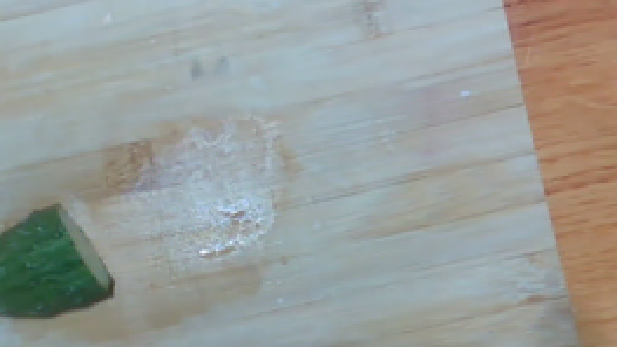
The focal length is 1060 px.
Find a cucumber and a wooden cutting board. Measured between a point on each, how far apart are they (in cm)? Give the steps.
Cucumber: at (36, 263), depth ≈ 37.4 cm
Wooden cutting board: at (353, 92), depth ≈ 40.8 cm
Offset in the image plane ≈ 13.3 cm
Depth offset = 40.8 - 37.4 = 3.4 cm
Total distance = sqrt(offset in the image plane^2 + depth offset^2) = sqrt(13.3^2 + 3.4^2) = 13.7 cm
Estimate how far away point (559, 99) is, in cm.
42.1
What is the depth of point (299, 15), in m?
0.407
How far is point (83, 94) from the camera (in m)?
0.408
